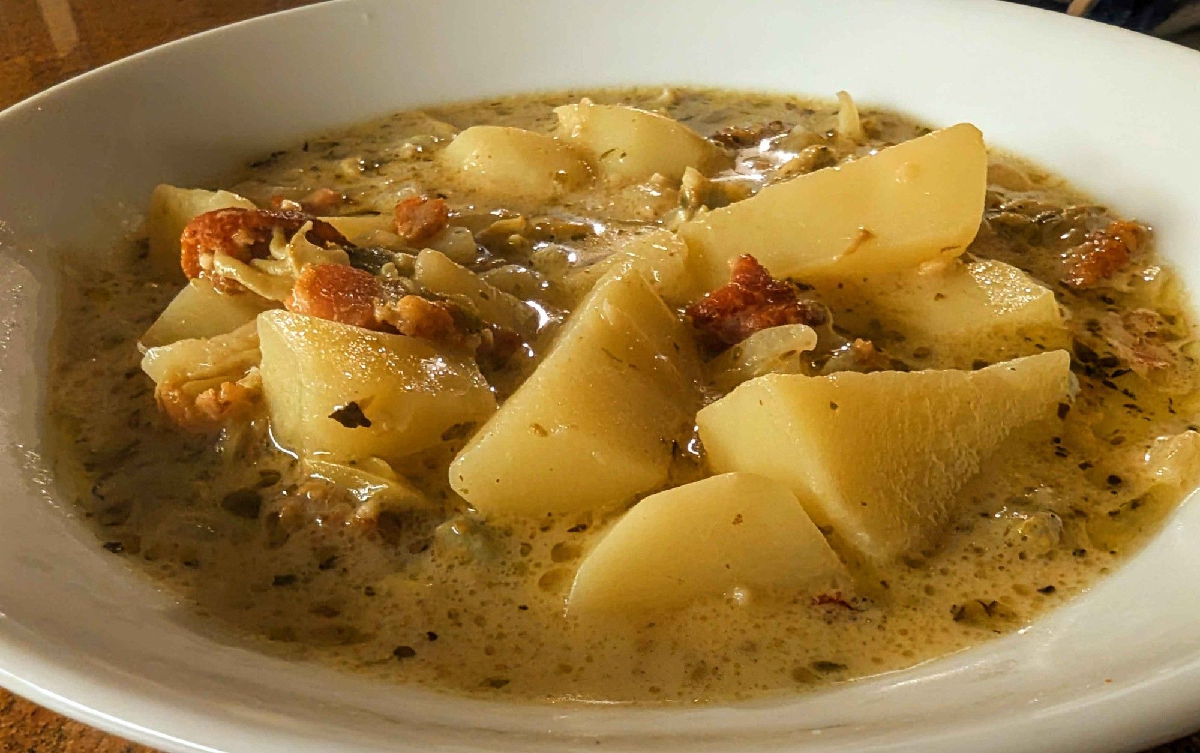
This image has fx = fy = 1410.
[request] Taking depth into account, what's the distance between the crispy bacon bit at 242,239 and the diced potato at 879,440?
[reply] 9.5 centimetres
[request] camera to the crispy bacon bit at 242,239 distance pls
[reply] 20.1 centimetres
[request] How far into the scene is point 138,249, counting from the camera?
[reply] 22.7 centimetres
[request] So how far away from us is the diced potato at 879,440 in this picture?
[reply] 16.6 centimetres
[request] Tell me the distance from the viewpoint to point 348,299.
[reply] 18.5 centimetres
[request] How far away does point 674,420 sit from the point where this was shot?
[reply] 17.9 centimetres
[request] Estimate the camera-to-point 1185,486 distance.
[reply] 17.3 centimetres
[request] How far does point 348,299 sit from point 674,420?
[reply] 4.6 centimetres
